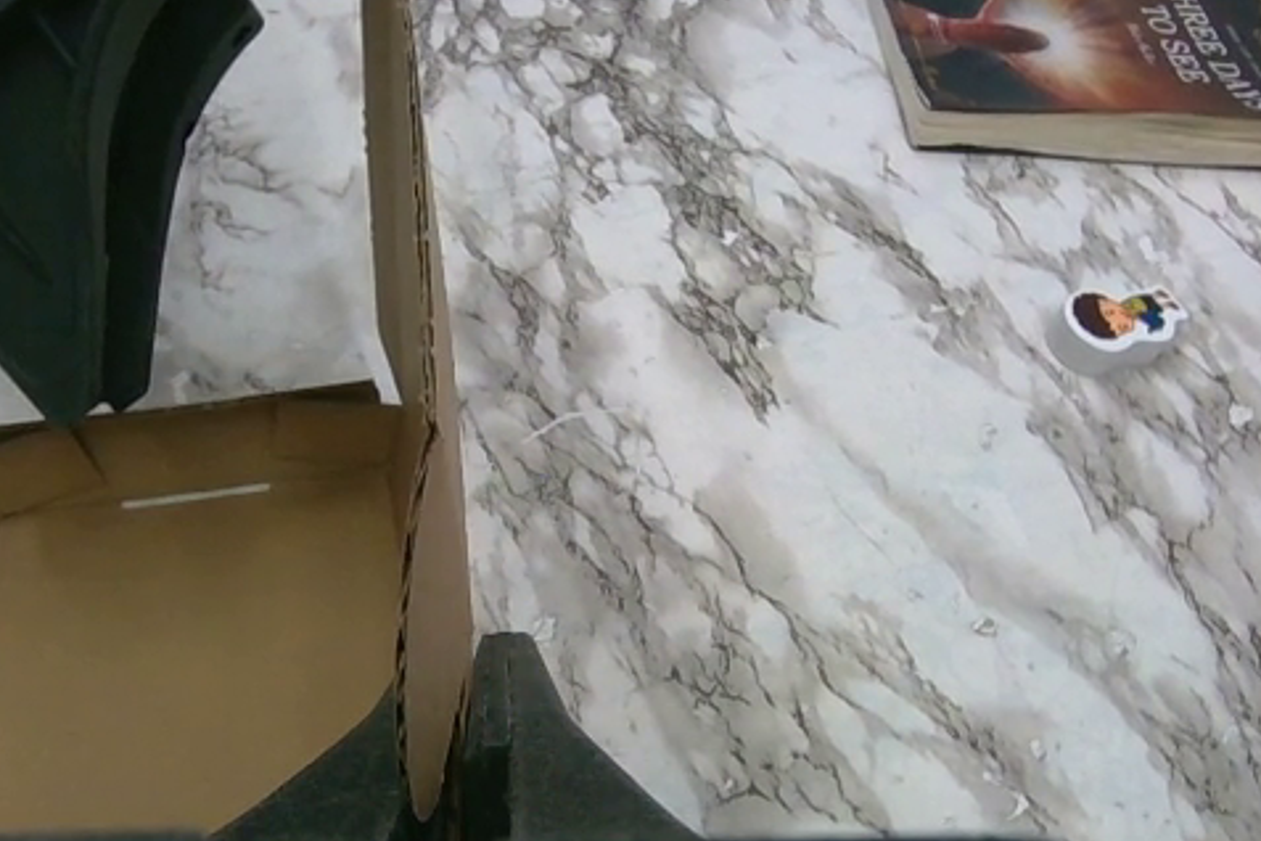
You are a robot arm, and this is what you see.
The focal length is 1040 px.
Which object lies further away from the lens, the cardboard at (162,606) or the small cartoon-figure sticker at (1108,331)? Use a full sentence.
When the cardboard at (162,606) and the small cartoon-figure sticker at (1108,331) are compared by camera distance, the farther is the small cartoon-figure sticker.
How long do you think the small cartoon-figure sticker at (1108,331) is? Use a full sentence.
The maximum extent of the small cartoon-figure sticker at (1108,331) is roughly 1.8 in.
